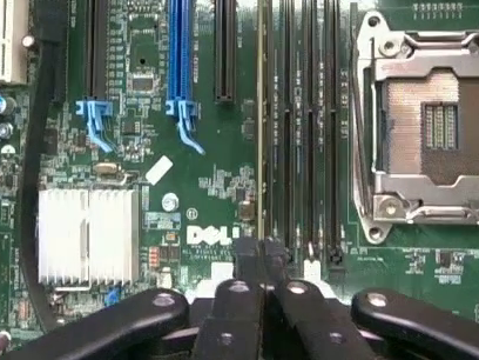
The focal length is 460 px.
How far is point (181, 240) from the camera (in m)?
0.21
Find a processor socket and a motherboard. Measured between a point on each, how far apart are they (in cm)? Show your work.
Processor socket: pixel (440, 124), depth ≈ 20.3 cm
Motherboard: pixel (302, 61), depth ≈ 21.0 cm
Gap across the image ≈ 6.6 cm
Depth gap = 21.0 - 20.3 = 0.7 cm
Total distance = √(gap across the image² + depth gap²) = √(6.6² + 0.7²) = 6.6 cm
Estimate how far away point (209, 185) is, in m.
0.21
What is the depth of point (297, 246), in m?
0.20
